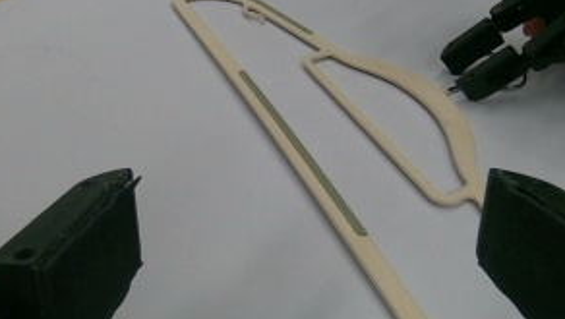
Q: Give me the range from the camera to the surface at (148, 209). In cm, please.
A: I'd estimate 22.1 centimetres.
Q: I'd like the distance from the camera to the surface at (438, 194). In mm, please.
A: Roughly 237 millimetres from the viewpoint.
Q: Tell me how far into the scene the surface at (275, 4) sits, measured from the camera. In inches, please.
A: That's 14.8 inches.
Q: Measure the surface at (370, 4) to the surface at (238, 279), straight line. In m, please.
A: Just about 0.289 metres.
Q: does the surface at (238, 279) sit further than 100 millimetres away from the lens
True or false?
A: true
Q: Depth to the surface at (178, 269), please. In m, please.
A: Its depth is about 0.198 metres.
